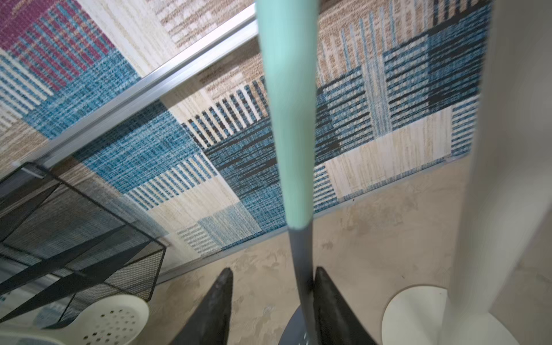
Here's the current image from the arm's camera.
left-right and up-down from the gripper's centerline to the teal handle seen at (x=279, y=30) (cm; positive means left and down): (+0, -9)
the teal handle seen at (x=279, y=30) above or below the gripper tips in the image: above
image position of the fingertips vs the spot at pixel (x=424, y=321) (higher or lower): higher
